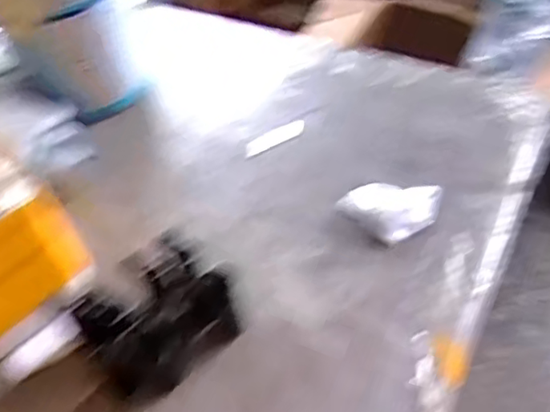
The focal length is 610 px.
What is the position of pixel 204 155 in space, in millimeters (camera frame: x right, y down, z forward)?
(-63, -45, 584)

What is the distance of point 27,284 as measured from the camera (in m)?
0.44

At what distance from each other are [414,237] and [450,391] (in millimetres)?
136

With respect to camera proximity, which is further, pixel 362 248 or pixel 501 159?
pixel 501 159

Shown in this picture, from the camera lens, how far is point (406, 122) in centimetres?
58.3

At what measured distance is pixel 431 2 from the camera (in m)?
1.67

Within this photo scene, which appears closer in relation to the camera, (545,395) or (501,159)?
(501,159)

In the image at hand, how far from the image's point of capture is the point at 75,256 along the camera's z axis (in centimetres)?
45.5

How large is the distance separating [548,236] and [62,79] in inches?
47.46

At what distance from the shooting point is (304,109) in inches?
23.77

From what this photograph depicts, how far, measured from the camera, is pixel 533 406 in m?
1.15

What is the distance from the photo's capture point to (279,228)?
0.51 m

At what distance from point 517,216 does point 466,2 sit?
137.7 centimetres

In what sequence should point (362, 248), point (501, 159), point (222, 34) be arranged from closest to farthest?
point (362, 248) → point (501, 159) → point (222, 34)

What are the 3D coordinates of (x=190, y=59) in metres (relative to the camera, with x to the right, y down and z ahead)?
(-0.105, -0.186, 0.836)

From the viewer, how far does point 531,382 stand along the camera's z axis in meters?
1.18

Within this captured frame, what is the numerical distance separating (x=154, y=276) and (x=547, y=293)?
114.2cm

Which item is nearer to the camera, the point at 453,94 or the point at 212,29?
the point at 453,94

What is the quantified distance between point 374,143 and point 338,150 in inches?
1.39

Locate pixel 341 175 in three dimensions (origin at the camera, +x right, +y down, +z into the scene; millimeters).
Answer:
(59, -26, 538)

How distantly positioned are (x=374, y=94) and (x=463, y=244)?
0.640 ft

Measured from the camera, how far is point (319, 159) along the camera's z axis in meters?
0.56

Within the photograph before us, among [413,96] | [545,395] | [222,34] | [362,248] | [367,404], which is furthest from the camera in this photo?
[545,395]
